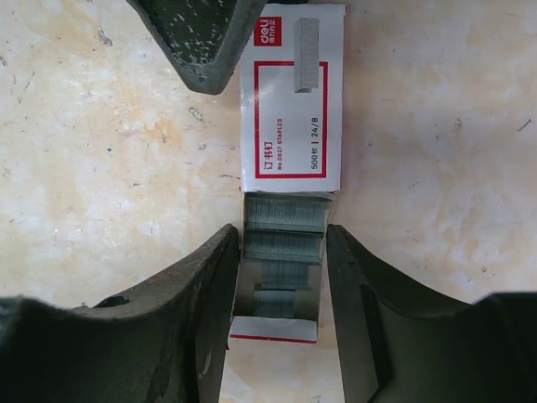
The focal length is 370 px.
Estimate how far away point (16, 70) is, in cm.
13.4
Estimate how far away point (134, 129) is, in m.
0.141
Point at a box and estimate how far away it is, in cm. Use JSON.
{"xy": [292, 57], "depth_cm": 13.2}
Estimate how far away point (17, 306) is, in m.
0.033
